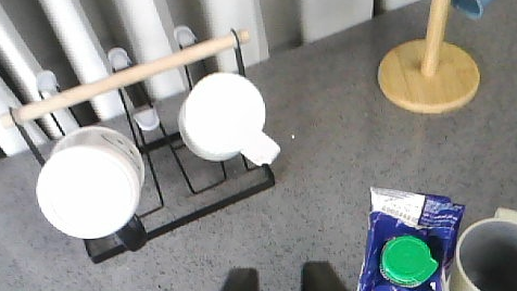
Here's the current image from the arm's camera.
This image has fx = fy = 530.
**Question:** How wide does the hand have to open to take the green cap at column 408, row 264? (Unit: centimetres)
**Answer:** Around 3.5 centimetres.

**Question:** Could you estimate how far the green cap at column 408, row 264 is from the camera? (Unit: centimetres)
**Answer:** Around 35.6 centimetres.

